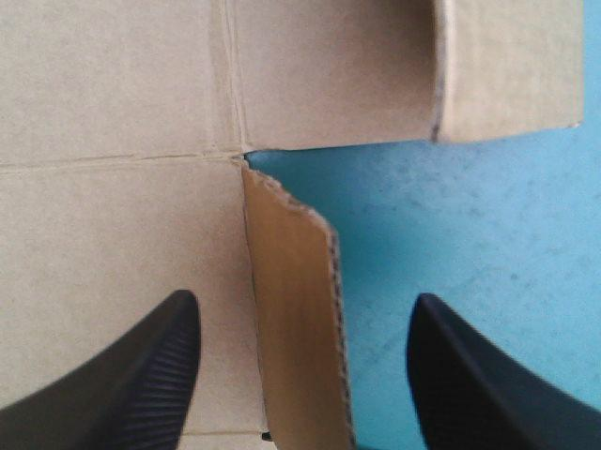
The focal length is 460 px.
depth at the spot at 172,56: 6 in
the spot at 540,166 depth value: 6 in
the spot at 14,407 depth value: 3 in
